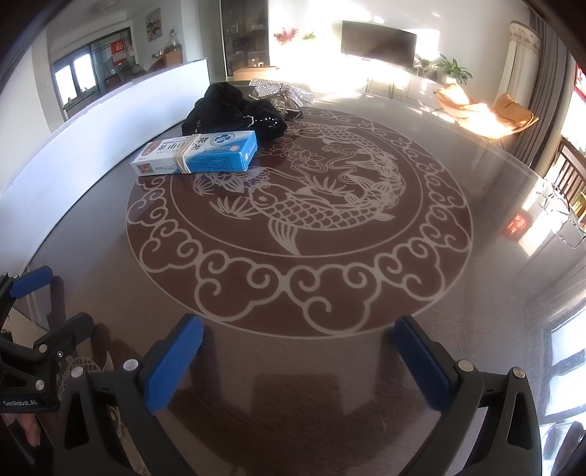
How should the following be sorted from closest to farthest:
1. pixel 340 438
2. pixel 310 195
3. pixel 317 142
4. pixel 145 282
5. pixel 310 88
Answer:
pixel 340 438, pixel 145 282, pixel 310 195, pixel 317 142, pixel 310 88

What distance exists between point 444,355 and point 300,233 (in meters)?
0.114

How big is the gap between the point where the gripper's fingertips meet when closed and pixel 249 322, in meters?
0.031

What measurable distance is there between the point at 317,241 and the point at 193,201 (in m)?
0.111

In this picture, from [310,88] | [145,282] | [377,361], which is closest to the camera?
[377,361]

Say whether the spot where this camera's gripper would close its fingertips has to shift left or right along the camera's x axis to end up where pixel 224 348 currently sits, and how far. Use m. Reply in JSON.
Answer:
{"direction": "left", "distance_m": 0.040}

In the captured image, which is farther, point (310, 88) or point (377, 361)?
point (310, 88)

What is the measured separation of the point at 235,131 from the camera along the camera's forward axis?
0.626 ft

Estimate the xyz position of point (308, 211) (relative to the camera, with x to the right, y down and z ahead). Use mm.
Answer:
(7, -30, 164)

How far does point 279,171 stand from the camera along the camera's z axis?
0.194 m

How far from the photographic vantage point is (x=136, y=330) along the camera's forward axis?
10.7 cm

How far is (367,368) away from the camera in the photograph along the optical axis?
0.329 ft

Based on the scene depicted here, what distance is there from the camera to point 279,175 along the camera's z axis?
19.1cm

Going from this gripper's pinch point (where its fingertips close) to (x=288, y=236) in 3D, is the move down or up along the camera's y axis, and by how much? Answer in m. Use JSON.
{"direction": "up", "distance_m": 0.046}

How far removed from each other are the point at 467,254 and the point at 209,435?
211 mm

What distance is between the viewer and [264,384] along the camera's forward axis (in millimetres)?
96

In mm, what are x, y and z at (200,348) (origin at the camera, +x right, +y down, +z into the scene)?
(-53, 52, 105)

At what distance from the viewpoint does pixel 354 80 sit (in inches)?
86.11

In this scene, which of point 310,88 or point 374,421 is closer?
point 374,421

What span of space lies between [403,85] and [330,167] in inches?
114.53

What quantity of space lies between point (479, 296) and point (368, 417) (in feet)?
0.374

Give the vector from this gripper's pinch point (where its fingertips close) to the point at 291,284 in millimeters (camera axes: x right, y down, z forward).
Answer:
(-5, -17, 0)

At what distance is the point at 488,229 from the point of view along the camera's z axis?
0.160 m

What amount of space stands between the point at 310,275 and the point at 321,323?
0.100 feet

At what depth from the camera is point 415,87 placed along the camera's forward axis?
1.903m

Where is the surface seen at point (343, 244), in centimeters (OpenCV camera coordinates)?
(3.0, -0.5, 14.6)
